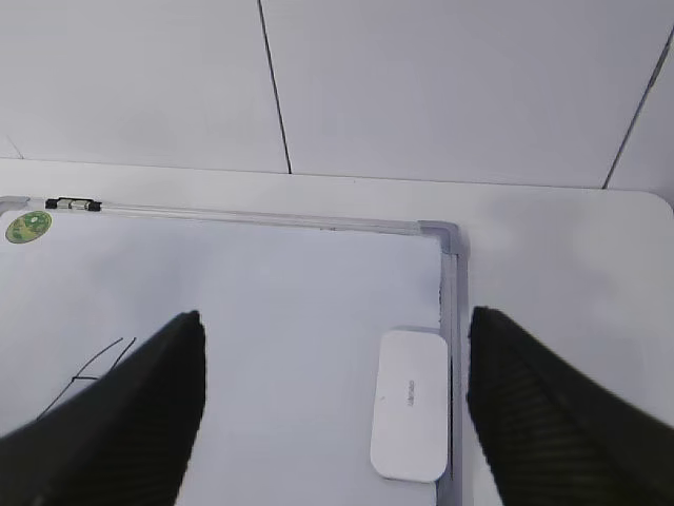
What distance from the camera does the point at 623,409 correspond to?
0.079 meters

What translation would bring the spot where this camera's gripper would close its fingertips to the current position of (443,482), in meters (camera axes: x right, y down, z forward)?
(0.086, 0.176, 0.302)

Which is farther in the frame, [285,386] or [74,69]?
[74,69]

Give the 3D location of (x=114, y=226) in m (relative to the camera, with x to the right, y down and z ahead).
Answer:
(-0.283, -0.009, 0.653)

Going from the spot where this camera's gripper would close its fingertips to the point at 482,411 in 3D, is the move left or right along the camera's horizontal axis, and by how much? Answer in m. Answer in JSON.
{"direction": "right", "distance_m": 0.032}

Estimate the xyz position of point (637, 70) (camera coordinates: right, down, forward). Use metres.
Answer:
(0.297, -0.163, 0.520)

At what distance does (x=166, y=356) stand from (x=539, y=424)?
6.6 centimetres

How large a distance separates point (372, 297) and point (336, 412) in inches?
5.05

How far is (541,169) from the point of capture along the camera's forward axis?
633 millimetres

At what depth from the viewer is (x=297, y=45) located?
56.3cm

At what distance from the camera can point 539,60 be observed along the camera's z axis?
1.738 feet

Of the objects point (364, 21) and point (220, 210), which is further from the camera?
point (220, 210)

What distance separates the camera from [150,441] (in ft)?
0.290

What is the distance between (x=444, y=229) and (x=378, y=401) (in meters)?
0.234

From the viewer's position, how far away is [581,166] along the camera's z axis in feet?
2.035

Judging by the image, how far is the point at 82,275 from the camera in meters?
0.603

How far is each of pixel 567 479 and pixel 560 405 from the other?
0.034ft

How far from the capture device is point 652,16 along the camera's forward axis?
47.9 cm

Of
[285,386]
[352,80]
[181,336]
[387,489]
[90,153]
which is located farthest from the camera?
[90,153]

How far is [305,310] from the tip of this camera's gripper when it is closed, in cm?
43.0

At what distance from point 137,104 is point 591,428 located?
687 mm

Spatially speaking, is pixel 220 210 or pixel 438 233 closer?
pixel 438 233

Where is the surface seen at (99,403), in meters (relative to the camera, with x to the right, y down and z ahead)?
(-0.037, 0.026, 0.080)

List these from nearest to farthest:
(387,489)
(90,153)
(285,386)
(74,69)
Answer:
(387,489)
(285,386)
(74,69)
(90,153)

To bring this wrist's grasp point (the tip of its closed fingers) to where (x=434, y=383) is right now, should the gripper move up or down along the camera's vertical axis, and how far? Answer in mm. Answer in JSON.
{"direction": "down", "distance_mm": 104}

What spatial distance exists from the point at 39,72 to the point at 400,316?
1.761ft

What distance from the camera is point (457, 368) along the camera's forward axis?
49.3 centimetres
